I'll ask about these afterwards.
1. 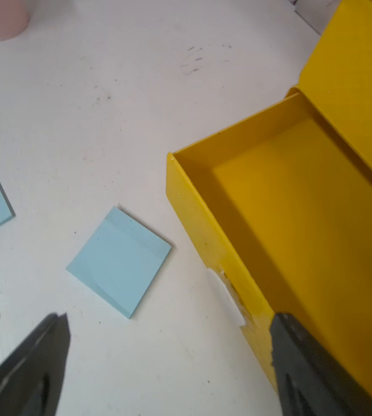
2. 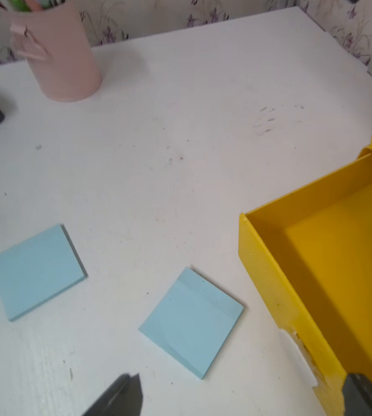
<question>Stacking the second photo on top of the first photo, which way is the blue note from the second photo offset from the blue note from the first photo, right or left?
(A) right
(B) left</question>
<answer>A</answer>
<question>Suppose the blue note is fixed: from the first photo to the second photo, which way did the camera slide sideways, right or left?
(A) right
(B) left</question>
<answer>B</answer>
